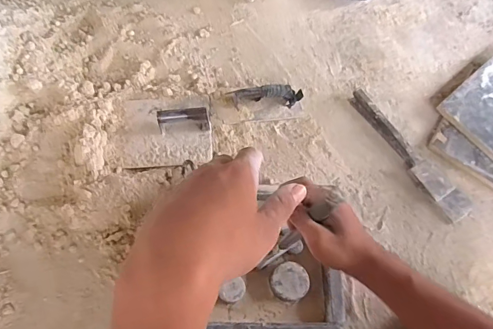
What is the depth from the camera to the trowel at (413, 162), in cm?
82.9
